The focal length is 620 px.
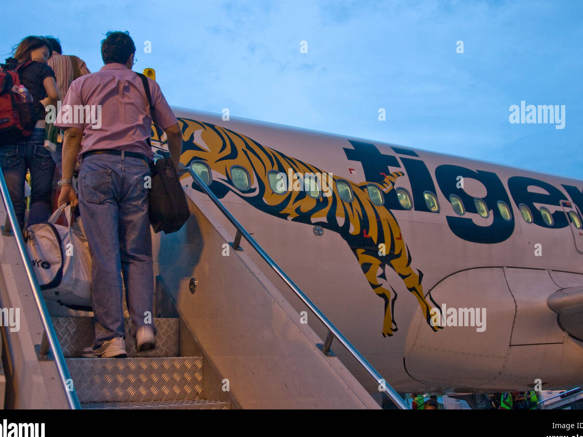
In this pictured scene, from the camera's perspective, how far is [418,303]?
711 centimetres

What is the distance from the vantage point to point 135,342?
3.74 metres

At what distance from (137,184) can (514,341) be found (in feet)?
18.8

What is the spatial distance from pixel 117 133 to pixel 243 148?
10.2 feet

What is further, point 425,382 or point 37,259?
point 425,382

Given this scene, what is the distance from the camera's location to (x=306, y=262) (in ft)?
21.0

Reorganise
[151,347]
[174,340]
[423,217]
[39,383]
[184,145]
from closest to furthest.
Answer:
[39,383] → [151,347] → [174,340] → [184,145] → [423,217]

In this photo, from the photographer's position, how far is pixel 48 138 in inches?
172

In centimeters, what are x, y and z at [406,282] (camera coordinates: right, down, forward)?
(131, 73, 708)

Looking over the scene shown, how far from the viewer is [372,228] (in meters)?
6.99

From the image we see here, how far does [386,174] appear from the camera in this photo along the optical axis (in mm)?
7648

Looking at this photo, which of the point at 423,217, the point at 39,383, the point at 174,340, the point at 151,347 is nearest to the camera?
the point at 39,383

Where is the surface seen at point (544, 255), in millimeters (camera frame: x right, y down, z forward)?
(3500, 515, 8541)

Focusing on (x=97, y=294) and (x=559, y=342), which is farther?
(x=559, y=342)

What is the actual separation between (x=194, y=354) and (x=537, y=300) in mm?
5470

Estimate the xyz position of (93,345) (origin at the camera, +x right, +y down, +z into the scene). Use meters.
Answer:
(-1.08, 0.69, 3.44)

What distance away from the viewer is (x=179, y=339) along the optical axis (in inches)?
162

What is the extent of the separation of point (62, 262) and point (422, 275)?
463 centimetres

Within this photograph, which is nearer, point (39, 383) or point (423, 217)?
point (39, 383)

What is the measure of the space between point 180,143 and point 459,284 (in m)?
4.57

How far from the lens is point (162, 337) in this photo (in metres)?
4.00

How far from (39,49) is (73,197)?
5.07 feet

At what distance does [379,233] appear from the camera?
23.0 ft
